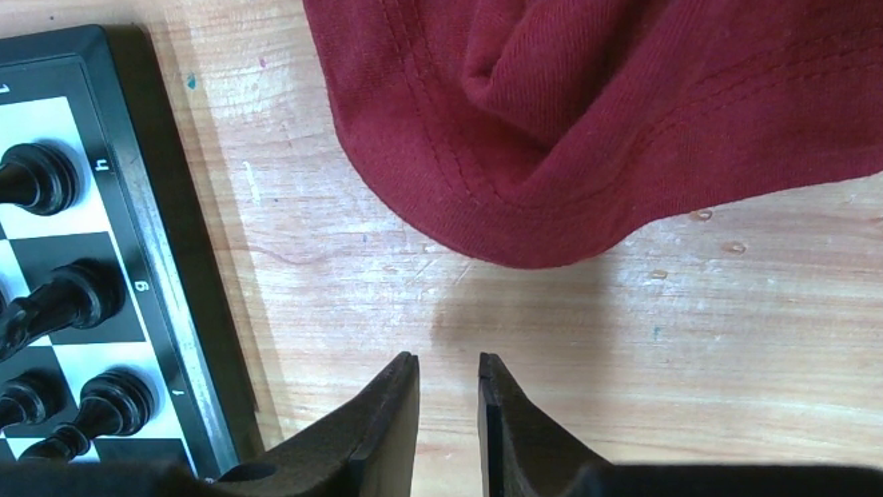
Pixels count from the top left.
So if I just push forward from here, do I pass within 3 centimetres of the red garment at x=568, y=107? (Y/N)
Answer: N.
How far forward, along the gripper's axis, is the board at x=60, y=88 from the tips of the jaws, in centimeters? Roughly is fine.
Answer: 4 centimetres.
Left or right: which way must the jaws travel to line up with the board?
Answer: Left.
